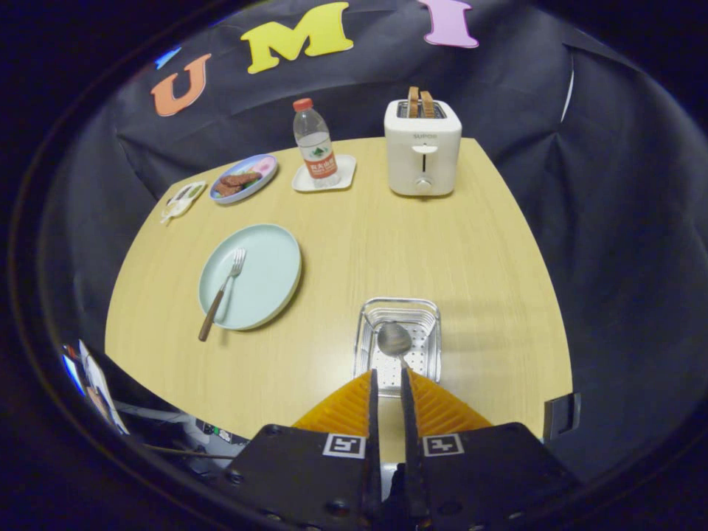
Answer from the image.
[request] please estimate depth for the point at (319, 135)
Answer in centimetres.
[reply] 36.5 cm
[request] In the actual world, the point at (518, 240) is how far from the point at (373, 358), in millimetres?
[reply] 326 mm
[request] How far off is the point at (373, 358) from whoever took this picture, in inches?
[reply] 10.9 in
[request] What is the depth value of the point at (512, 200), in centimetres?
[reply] 38.9 cm
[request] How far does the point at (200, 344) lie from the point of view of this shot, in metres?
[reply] 0.329 m
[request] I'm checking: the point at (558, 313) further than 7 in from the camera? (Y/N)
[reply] Y
